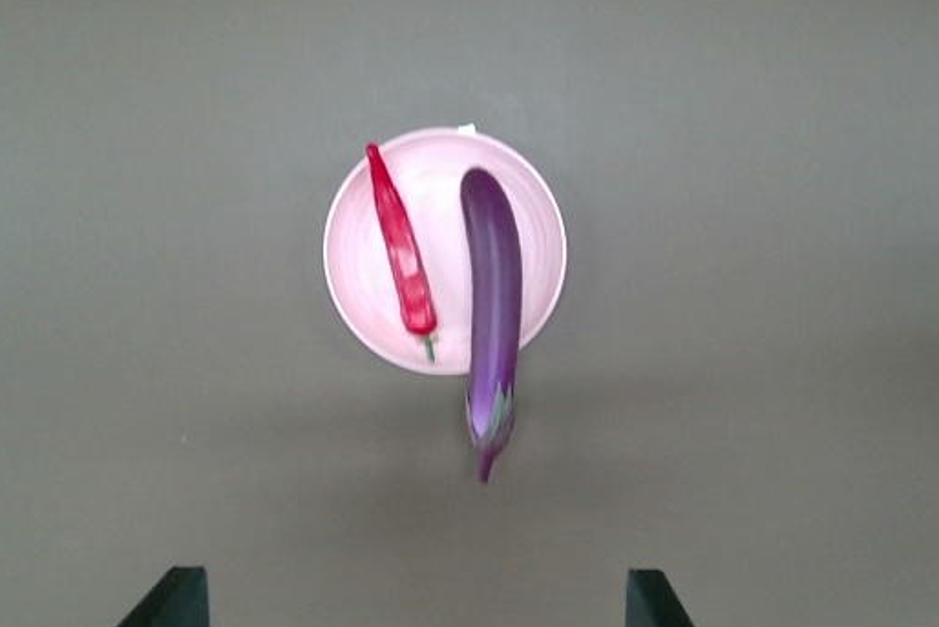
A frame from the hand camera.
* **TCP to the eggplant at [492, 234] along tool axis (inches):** 15.3
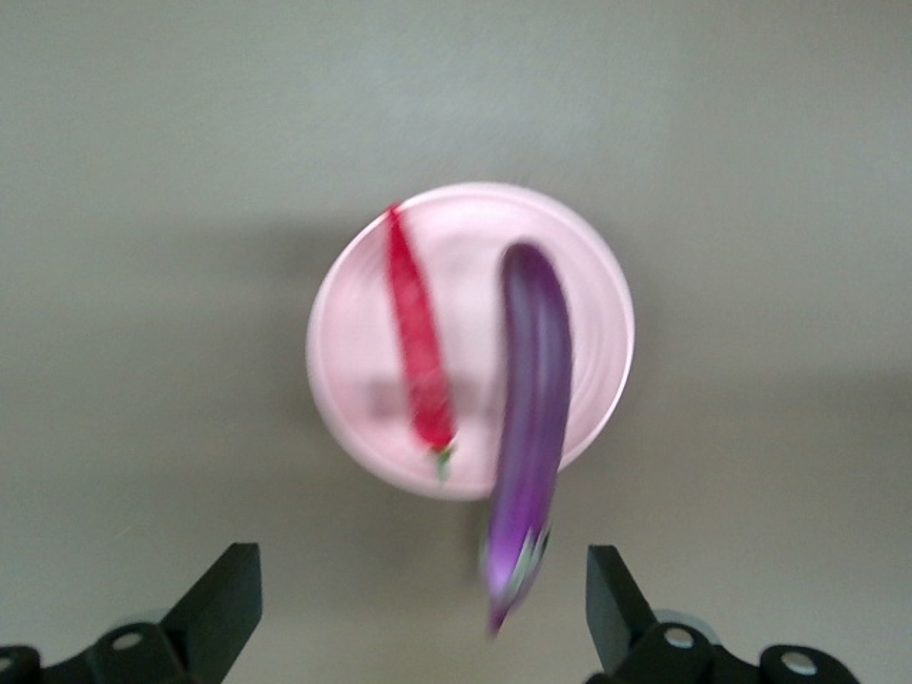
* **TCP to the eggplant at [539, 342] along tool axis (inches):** 5.9
